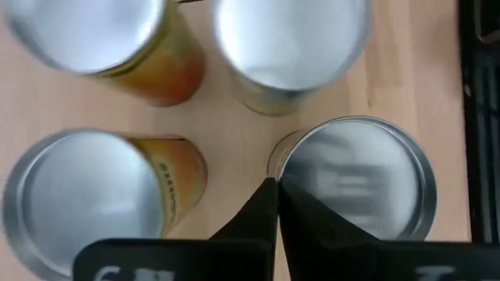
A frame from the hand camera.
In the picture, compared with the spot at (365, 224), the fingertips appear higher.
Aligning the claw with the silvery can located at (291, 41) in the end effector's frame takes 0.7 cm to the right and 5.9 cm up.
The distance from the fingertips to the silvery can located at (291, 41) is 6.3 cm.
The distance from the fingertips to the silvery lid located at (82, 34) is 10.6 cm.
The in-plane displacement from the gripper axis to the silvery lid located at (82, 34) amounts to 8.3 cm to the left and 6.2 cm up.
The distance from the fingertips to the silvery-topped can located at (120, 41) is 9.1 cm.
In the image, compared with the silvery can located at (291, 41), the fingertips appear lower.
